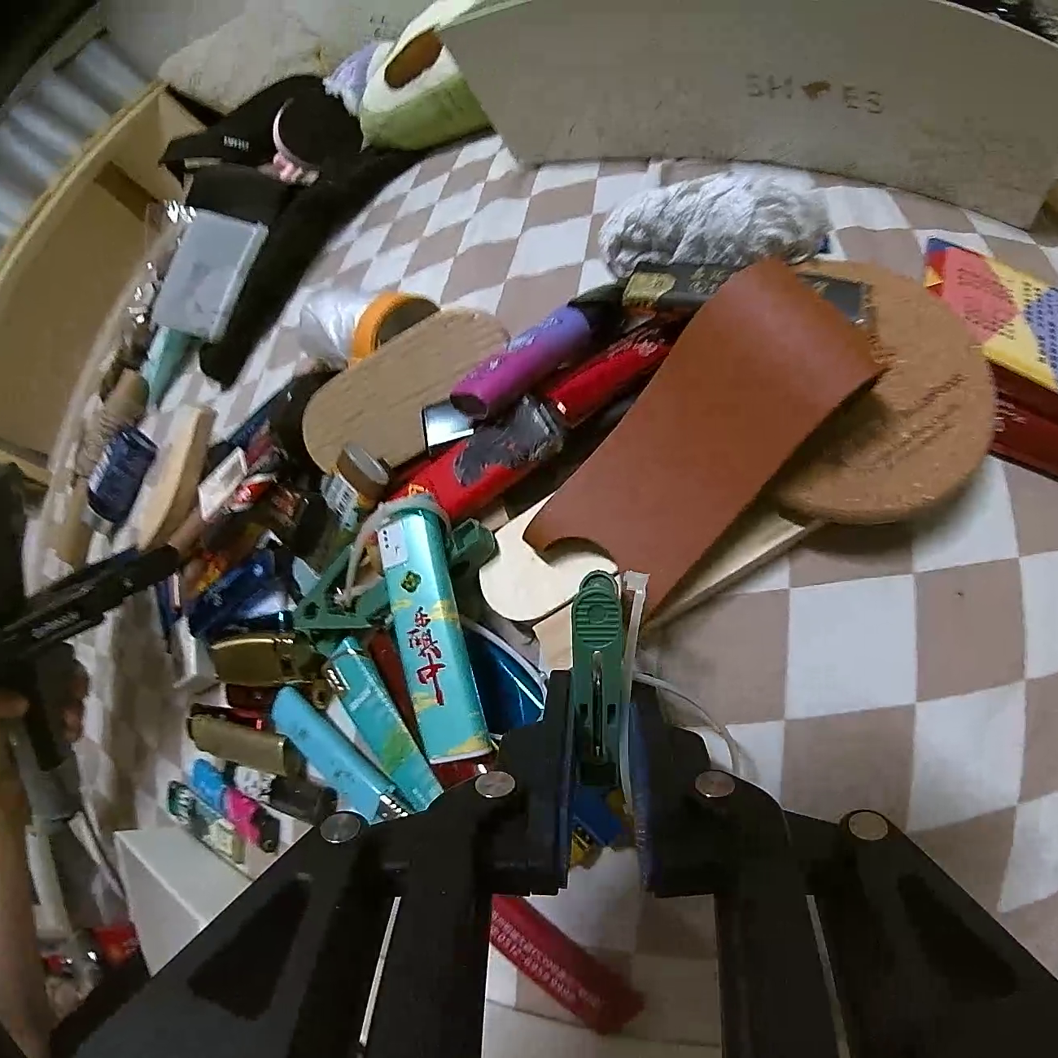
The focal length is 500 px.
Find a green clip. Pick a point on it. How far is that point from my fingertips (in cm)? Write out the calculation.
Where the fingertips would meet: pixel (605, 698), depth: about 12.9 cm
Green clip: pixel (598, 611), depth: about 11.8 cm
Ahead = object depth - fingertip depth = 11.8 - 12.9 = -1.1 cm
Right of the fingertips: about -0.2 cm
Down from the fingertips: about -2.4 cm
Distance = sqrt(ahead^2 + right^2 + down^2) = sqrt((-1.1)^2 + (-0.2)^2 + (-2.4)^2) = 2.6 cm
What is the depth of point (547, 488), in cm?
15.9
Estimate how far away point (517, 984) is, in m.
0.127
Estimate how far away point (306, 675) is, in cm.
17.3
